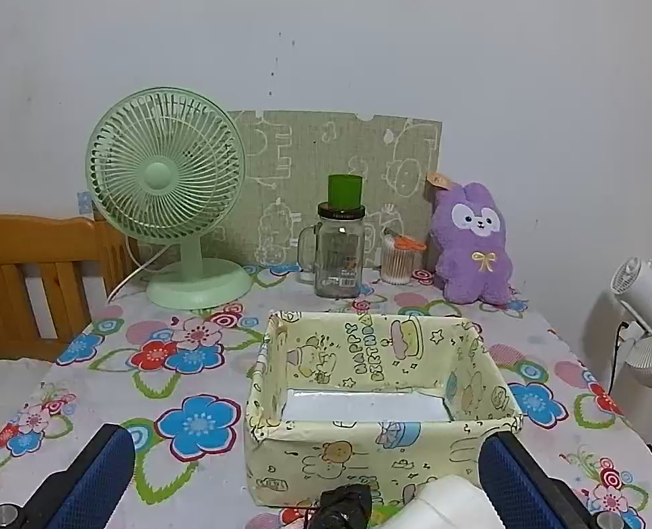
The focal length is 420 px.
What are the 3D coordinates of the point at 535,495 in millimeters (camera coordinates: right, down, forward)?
(48, 50, 73)

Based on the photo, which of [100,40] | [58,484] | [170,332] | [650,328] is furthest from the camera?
[650,328]

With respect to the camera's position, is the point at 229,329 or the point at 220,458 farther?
the point at 229,329

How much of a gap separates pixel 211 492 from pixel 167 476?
0.145 feet

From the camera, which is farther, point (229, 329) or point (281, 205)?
point (281, 205)

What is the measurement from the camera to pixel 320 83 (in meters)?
0.667

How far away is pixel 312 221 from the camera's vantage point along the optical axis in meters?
0.754

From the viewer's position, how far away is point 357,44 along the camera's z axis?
2.109 feet

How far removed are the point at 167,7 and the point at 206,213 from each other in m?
0.417

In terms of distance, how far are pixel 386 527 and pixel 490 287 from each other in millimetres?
491

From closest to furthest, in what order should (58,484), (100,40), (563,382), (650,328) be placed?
1. (58,484)
2. (563,382)
3. (100,40)
4. (650,328)

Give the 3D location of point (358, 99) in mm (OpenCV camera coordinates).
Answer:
(58, -288, 679)

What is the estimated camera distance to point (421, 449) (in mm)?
256

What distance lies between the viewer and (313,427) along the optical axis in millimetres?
245

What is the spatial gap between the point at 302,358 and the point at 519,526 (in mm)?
329

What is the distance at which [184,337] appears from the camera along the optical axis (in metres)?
0.519

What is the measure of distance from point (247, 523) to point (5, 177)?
2.727ft

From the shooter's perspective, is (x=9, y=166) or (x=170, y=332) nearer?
(x=170, y=332)

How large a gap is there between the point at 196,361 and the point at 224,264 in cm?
27.3

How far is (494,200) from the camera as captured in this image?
0.747 metres

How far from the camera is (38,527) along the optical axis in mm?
52

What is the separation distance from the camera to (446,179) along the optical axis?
2.353 feet

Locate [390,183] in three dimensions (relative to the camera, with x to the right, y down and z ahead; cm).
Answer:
(11.6, -14.7, 73.4)
